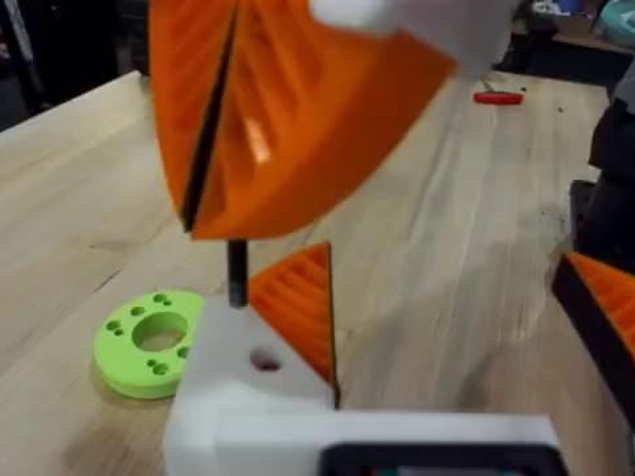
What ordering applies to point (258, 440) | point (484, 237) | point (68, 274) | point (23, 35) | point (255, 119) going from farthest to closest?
point (23, 35), point (484, 237), point (68, 274), point (255, 119), point (258, 440)

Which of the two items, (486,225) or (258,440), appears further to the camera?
(486,225)

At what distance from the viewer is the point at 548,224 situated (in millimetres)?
504

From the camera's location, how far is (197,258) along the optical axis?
1.458 ft

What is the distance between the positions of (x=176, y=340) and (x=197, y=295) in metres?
0.037

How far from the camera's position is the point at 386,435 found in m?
0.080

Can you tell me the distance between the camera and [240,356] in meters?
0.105

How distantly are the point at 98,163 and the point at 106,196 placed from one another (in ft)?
0.264

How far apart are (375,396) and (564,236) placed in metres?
0.287

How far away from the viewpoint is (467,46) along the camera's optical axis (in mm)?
89

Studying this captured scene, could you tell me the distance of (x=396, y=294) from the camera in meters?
0.413

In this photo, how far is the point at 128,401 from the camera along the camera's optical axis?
0.324 metres

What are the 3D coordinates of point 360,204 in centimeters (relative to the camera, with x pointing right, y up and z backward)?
(4.7, 3.7, -52.5)

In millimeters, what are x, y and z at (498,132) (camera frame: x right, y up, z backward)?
(259, 150, -684)

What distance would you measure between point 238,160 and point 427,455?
0.071 meters

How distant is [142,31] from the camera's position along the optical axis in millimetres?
763

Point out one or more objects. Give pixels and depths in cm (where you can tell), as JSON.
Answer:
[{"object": "white holder", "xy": [236, 377], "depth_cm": 10.0}, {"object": "thin black screw", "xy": [236, 270]}]

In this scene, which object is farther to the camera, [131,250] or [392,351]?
[131,250]
